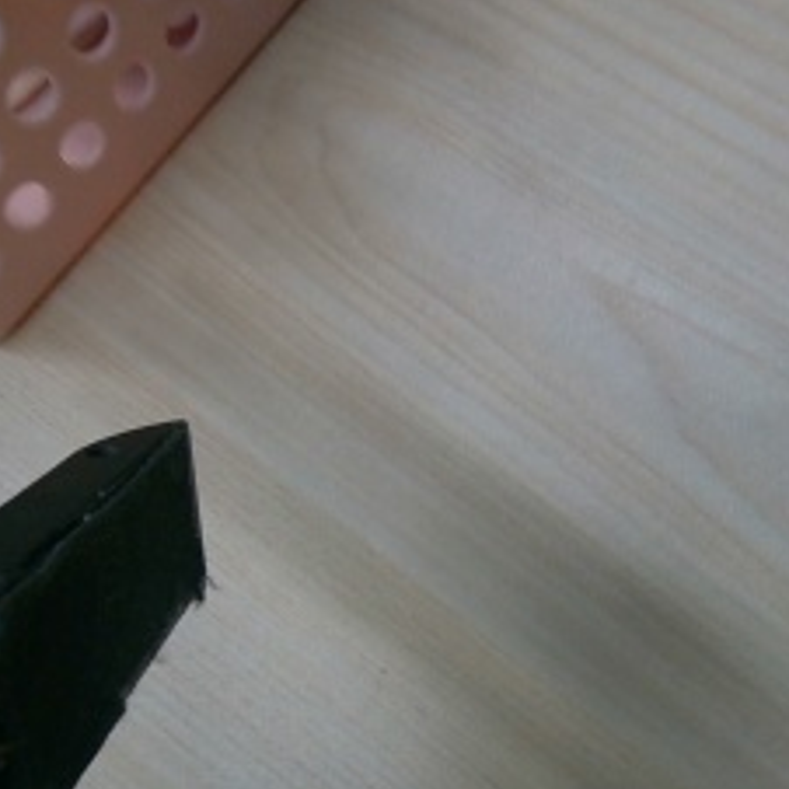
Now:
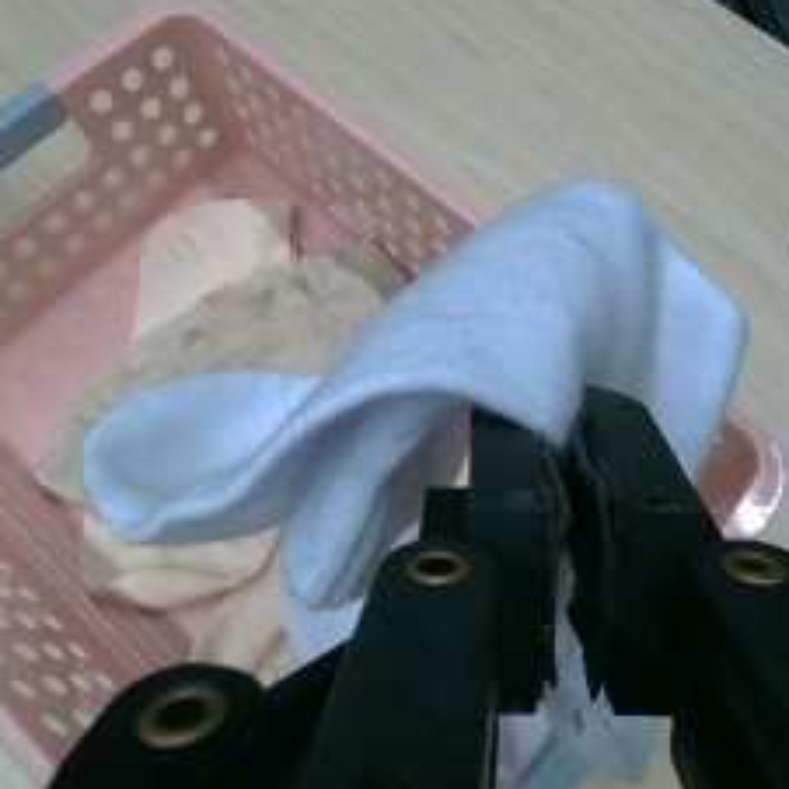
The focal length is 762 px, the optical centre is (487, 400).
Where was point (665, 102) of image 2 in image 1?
out of view
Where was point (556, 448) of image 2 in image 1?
moved
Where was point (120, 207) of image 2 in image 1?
out of view
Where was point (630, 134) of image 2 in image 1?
out of view
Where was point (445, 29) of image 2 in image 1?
out of view
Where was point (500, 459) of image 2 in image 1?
on the gripper
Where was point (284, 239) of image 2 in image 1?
out of view
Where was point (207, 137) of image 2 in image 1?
out of view
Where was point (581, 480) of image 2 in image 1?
on the gripper
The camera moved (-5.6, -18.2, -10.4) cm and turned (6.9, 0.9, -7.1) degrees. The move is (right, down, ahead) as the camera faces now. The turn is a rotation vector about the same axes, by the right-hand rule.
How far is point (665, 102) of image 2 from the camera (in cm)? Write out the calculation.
In image 1: out of view, so can't triangulate
Estimated depth ≈ 38.2 cm
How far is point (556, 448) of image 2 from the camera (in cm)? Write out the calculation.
In image 1: it moved, so can't triangulate
Estimated depth ≈ 10.0 cm
